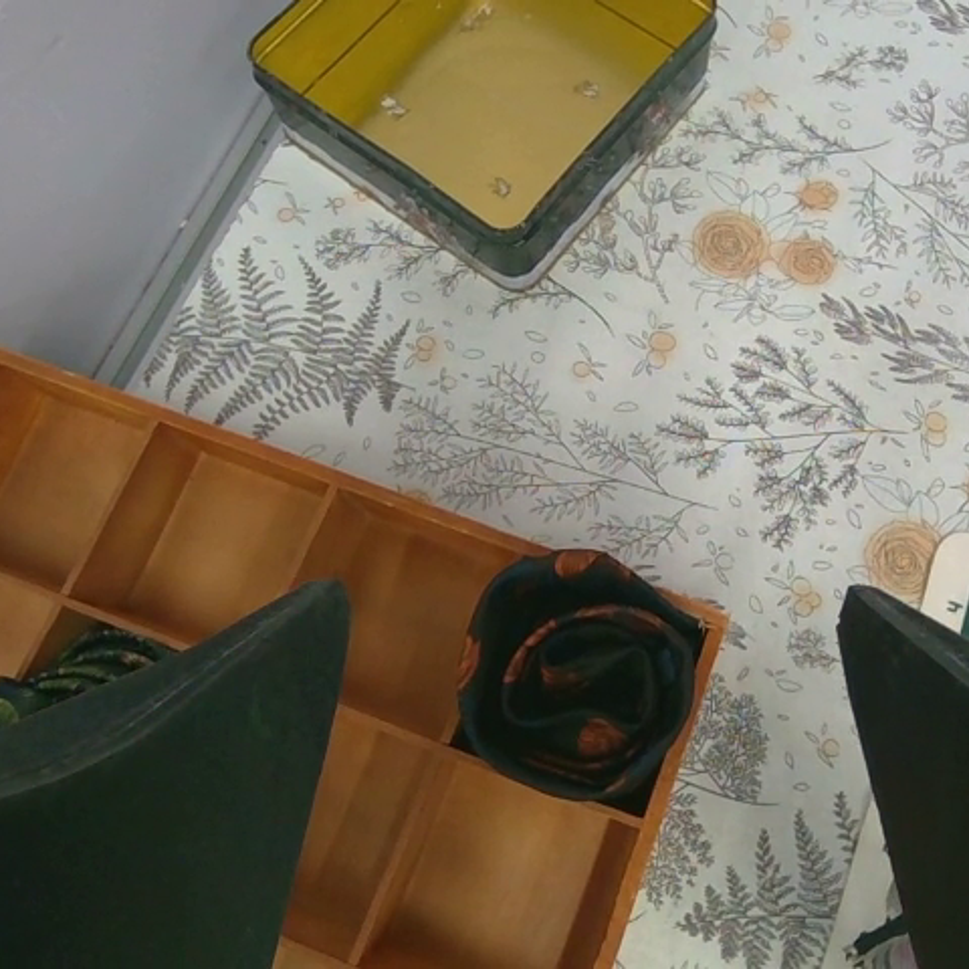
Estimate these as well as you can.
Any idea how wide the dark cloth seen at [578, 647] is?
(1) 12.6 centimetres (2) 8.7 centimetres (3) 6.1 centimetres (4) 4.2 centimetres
2
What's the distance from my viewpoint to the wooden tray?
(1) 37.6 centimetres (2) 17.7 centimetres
1
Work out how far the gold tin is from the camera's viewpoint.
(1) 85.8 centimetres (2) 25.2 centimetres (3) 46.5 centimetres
3
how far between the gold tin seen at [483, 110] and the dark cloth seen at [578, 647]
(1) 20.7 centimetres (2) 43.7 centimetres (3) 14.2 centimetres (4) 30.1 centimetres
4
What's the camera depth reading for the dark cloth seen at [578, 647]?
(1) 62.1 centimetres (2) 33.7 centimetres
2
